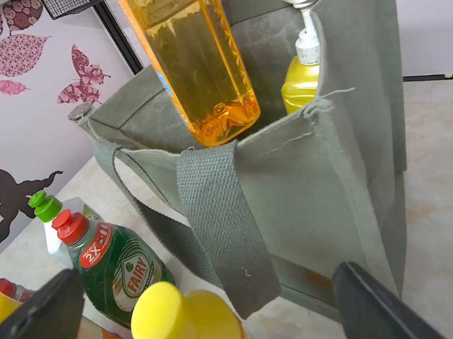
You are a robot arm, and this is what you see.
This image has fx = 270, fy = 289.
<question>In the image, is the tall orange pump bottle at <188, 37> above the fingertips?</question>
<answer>Yes.</answer>
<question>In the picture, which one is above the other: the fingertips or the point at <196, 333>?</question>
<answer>The fingertips.</answer>
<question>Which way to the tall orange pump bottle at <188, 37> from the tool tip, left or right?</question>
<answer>Left.</answer>
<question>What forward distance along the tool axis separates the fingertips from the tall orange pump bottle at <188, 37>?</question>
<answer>Around 0.153 metres.</answer>
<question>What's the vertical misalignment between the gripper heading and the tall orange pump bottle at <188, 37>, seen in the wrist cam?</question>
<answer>0.056 metres up.</answer>
